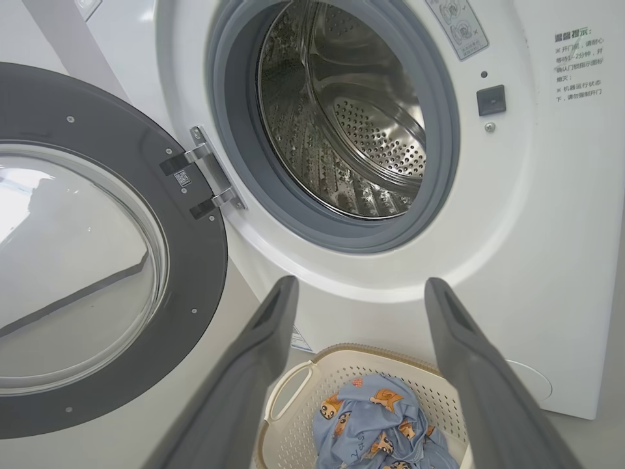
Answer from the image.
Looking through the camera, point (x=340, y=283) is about 51.2 cm away.
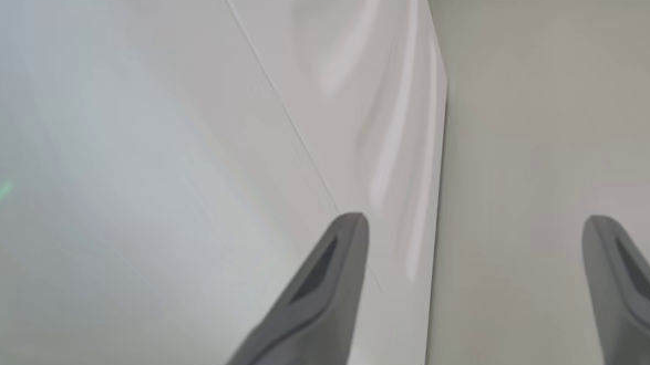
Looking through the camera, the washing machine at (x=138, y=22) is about 17.2 cm away.
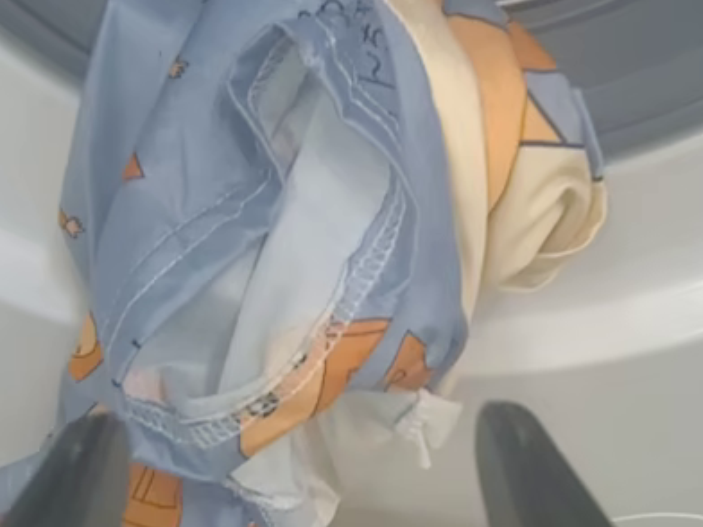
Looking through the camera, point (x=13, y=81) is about 24.1 cm away.
